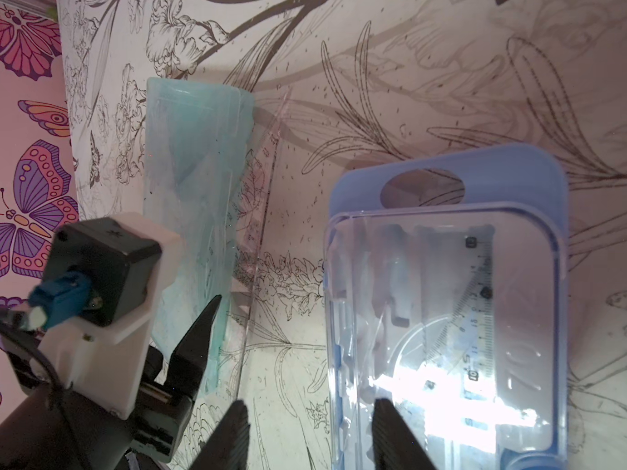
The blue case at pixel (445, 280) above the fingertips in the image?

yes

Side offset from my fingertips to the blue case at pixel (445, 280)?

58 mm right

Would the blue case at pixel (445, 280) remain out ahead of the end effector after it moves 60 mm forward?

no

